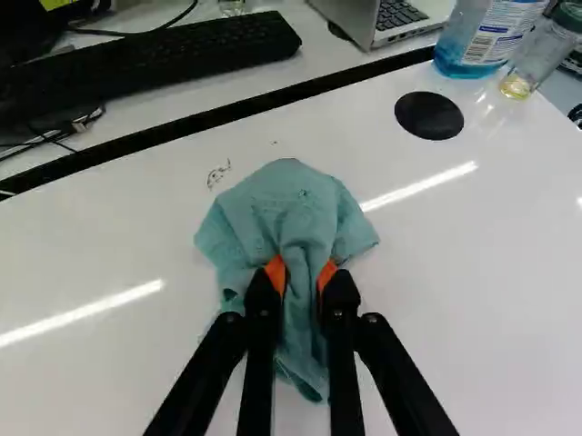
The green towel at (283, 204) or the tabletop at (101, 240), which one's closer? The green towel
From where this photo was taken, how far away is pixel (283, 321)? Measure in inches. Approx. 5.0 in
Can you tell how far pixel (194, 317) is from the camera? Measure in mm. Approx. 196 mm
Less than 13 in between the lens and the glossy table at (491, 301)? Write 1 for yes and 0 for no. 1
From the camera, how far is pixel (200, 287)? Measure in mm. Approx. 206 mm
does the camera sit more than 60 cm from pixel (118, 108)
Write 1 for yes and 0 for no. 0
